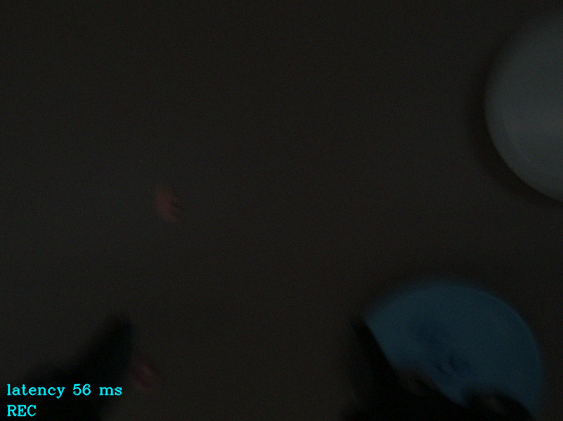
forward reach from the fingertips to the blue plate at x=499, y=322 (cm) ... 23
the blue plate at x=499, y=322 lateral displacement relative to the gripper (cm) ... 27 right
